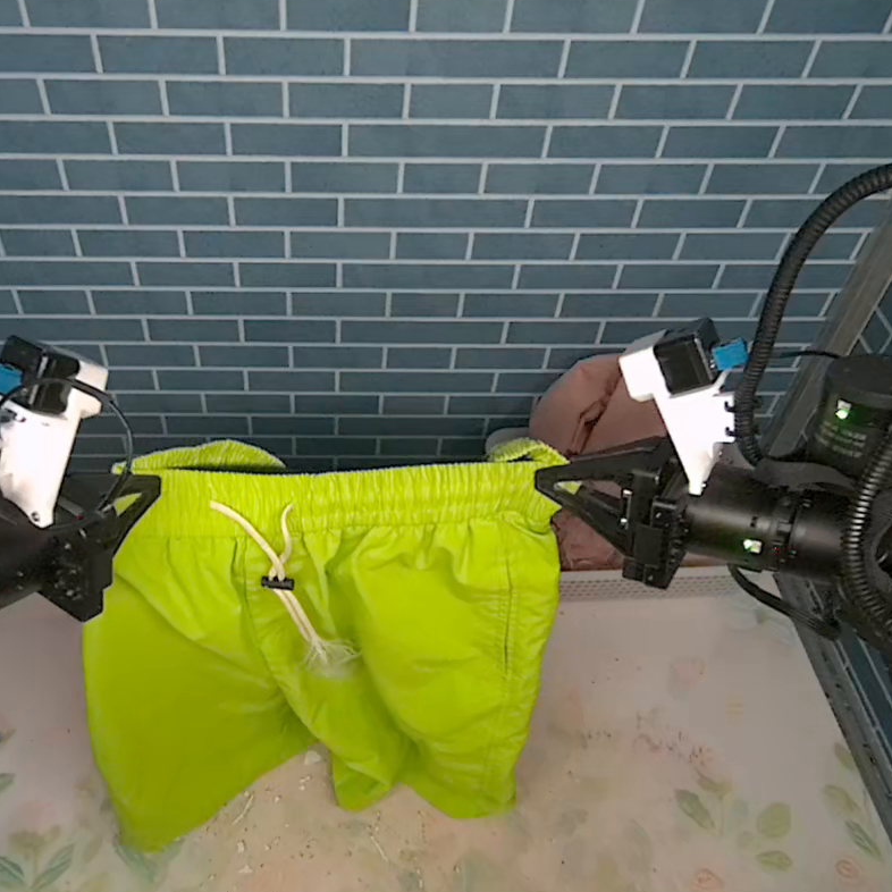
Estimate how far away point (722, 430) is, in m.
0.481
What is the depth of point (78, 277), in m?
1.023
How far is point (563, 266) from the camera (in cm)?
102.2
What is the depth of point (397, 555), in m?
0.596
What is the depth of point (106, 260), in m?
1.014
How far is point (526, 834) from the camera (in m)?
0.895
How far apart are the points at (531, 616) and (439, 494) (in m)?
0.152
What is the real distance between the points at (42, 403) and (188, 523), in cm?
15.7
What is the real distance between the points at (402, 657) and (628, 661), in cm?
46.2
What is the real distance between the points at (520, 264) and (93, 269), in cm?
52.2
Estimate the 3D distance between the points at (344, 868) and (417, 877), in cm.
7.7
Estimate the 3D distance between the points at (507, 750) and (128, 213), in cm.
73.3
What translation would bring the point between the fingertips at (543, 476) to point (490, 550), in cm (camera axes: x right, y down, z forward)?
-2.9, 5.1, 3.5
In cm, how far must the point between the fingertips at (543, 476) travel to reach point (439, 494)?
7.1
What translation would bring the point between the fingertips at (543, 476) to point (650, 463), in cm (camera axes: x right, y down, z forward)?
4.8, -0.2, -6.7
